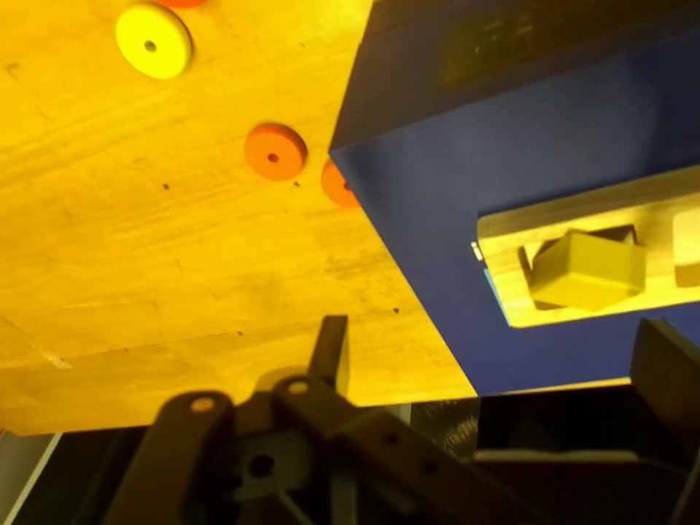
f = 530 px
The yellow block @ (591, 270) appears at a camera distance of 0.17 meters.
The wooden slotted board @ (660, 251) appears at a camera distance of 0.18 meters.
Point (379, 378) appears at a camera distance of 0.54 meters.
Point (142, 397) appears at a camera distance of 0.64 meters.
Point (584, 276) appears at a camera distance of 0.17 meters.
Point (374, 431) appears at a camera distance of 0.09 meters.
